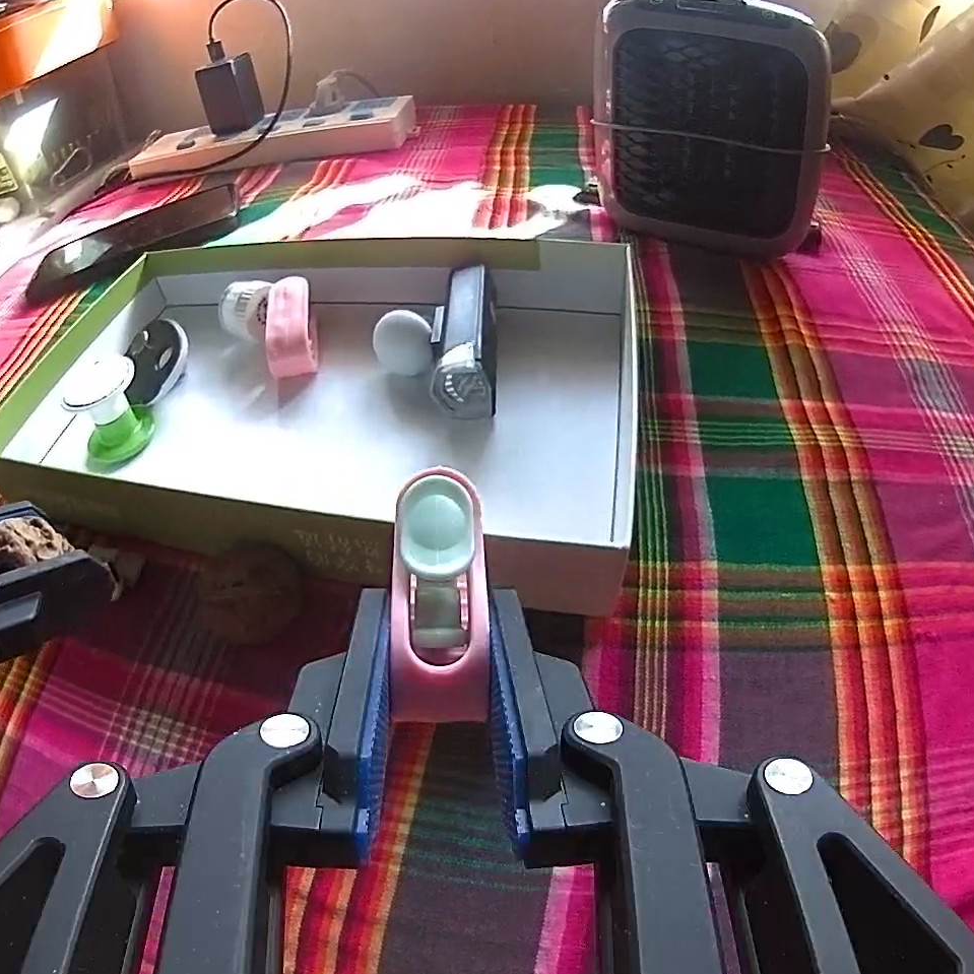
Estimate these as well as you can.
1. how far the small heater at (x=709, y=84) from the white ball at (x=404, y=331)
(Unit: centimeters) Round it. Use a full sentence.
The distance from the small heater at (x=709, y=84) to the white ball at (x=404, y=331) is 18 centimeters.
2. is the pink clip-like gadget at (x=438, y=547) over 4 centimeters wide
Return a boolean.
false
